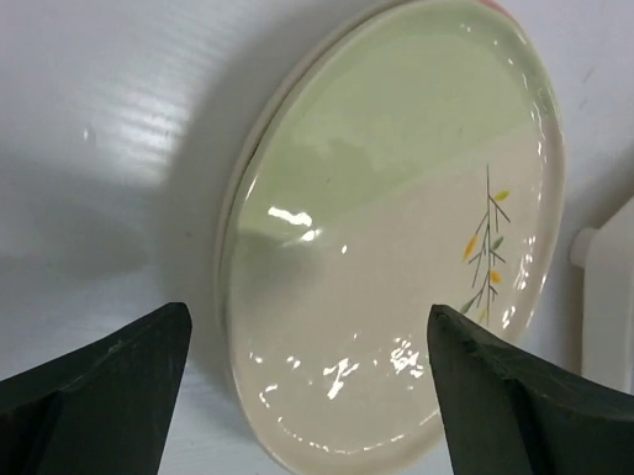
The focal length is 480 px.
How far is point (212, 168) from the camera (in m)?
0.16
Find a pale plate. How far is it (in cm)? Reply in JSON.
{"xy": [400, 191], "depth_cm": 19.2}
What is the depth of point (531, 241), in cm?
26.5
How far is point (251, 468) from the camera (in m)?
0.21
